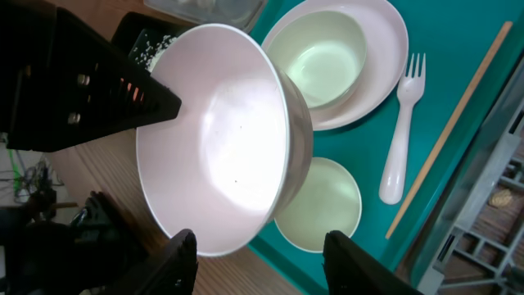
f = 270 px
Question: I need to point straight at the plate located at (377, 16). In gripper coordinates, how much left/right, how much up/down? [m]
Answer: 0.133 m right, then 0.081 m up

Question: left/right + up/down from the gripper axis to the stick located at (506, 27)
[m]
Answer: 0.237 m right, then 0.070 m up

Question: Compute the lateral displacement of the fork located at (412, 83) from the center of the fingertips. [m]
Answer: 0.159 m right

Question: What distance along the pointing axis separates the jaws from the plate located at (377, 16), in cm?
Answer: Roughly 26.2 cm

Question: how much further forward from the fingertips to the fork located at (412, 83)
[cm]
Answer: Roughly 20.9 cm

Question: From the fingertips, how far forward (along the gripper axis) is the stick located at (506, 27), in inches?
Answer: Roughly 8.2 in

